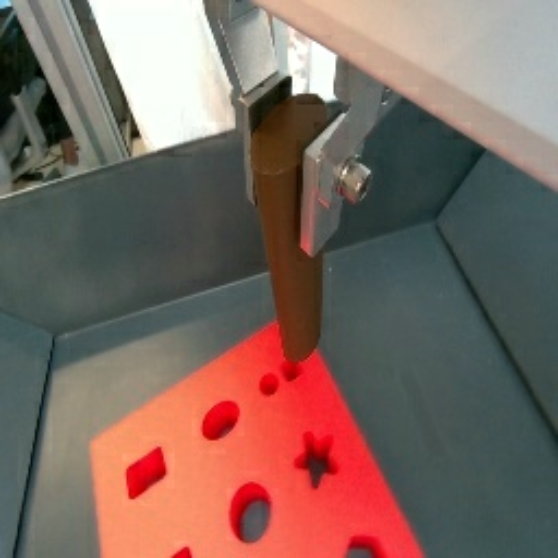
Along the viewing direction, how far away is point (31,373)? Answer: 40.6 cm
So how far is point (232,64) from point (31,373)? Answer: 42.4 cm
Point (232,64) — depth? Answer: 11.9 cm
